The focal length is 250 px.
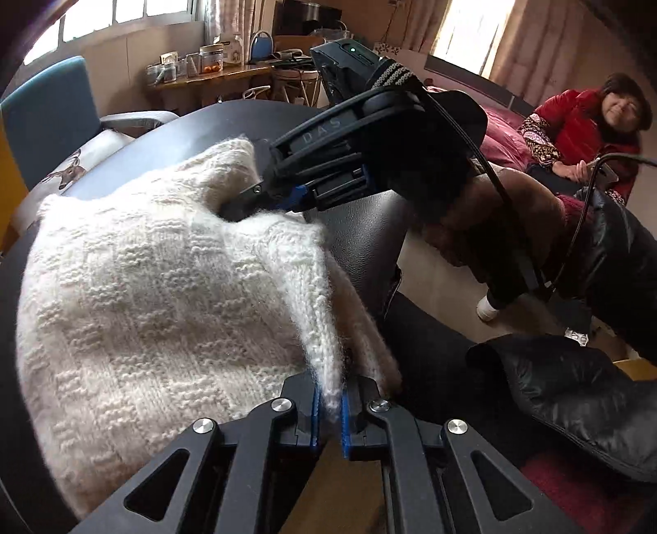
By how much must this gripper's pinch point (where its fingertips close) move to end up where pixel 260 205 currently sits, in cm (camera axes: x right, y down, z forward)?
(-4.4, -8.8, 2.6)

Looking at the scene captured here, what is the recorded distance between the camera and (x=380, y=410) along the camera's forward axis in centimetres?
7.5

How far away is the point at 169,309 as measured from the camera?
3.92 inches

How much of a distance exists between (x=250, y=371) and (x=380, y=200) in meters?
0.26

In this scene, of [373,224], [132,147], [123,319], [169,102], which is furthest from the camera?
[169,102]

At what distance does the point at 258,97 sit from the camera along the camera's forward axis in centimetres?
102.1

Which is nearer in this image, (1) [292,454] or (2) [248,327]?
(1) [292,454]

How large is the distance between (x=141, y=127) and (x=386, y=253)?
824mm

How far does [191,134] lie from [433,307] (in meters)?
0.92

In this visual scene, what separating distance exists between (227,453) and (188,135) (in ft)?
1.68

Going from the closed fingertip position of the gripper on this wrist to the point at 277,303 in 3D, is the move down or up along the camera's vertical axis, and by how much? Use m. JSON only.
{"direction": "up", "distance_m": 0.027}

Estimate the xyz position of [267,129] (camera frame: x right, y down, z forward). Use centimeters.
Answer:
(-11.3, -29.5, 39.6)

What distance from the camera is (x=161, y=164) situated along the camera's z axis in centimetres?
29.7

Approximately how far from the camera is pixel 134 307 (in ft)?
0.30

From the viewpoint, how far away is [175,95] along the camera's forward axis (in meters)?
0.90

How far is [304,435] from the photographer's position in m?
0.07

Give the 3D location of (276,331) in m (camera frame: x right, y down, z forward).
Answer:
(-0.023, 0.020, 0.112)

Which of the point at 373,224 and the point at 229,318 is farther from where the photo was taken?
the point at 373,224

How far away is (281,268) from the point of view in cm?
10.8

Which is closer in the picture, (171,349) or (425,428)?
(425,428)

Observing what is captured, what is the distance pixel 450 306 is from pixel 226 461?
3.248 feet

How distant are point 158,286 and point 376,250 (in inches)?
7.68

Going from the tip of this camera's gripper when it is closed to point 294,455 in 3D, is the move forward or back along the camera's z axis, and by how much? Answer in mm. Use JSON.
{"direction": "back", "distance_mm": 66}

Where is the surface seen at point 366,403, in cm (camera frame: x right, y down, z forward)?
(1.3, 4.0, 8.0)

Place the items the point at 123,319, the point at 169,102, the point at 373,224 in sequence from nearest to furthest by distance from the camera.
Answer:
the point at 123,319 < the point at 373,224 < the point at 169,102

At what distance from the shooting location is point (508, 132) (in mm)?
930

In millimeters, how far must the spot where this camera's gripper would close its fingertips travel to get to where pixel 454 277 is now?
1026
